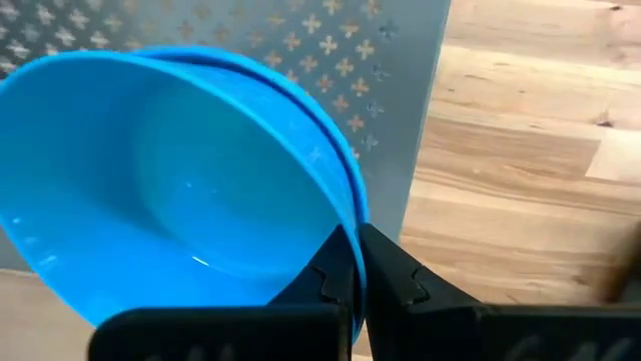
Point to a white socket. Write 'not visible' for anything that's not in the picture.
not visible
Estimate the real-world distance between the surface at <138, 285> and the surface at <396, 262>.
Best guess: 112 millimeters.
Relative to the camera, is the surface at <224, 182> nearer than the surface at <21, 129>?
no
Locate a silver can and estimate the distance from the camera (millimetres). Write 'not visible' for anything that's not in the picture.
not visible
